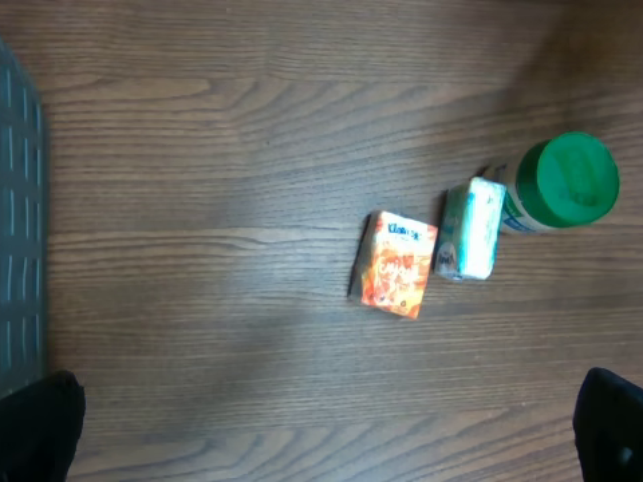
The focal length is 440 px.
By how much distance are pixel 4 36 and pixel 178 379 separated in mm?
295

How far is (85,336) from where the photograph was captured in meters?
0.322

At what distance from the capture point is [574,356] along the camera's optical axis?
0.387 meters

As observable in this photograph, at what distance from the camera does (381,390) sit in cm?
35.6

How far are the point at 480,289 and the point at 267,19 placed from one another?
29.2cm

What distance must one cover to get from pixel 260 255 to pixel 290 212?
4.2 centimetres

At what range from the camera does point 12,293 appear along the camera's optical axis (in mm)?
238

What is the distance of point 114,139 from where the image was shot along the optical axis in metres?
0.335

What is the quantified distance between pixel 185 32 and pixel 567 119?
34.7 centimetres

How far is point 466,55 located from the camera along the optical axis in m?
0.392

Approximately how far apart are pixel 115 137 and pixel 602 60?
44.4 centimetres

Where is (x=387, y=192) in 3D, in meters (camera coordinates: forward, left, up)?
(0.370, -0.056, 0.041)

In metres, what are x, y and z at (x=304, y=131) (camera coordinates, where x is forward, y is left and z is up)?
(0.361, 0.014, 0.090)

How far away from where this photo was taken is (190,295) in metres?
0.337

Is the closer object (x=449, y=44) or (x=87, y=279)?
(x=87, y=279)

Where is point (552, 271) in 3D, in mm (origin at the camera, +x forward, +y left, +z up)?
(389, -206, -27)

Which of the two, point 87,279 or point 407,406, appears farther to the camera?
point 407,406

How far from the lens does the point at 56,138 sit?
0.328 metres

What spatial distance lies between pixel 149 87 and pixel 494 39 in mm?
307

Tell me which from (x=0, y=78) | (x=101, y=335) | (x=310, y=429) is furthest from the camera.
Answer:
(x=310, y=429)

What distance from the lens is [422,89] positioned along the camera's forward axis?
0.382 metres

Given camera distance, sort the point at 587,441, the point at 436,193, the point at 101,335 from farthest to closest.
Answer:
the point at 436,193 → the point at 101,335 → the point at 587,441

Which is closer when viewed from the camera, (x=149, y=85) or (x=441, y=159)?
(x=149, y=85)
